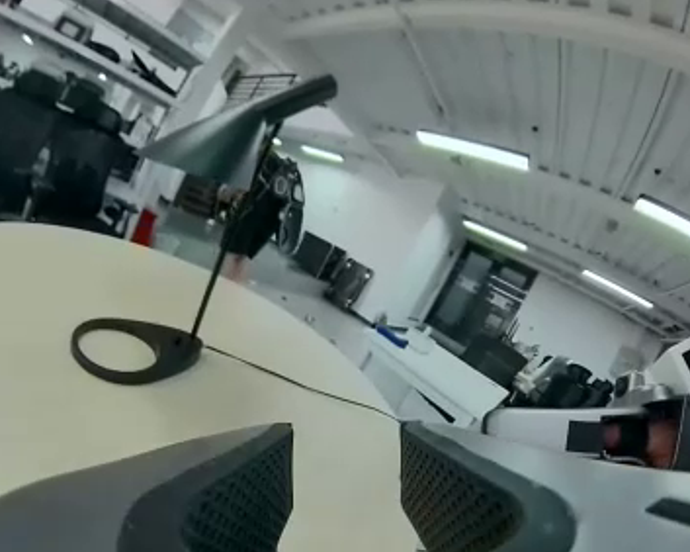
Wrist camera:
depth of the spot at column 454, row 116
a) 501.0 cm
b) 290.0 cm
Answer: b)
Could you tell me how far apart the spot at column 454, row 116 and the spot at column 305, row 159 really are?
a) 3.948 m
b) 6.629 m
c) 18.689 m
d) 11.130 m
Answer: a)
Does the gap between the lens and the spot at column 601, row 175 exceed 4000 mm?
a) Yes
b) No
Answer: b)
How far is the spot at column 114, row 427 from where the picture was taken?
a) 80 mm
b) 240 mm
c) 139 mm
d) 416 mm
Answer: b)
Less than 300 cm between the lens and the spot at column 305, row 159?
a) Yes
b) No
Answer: b)
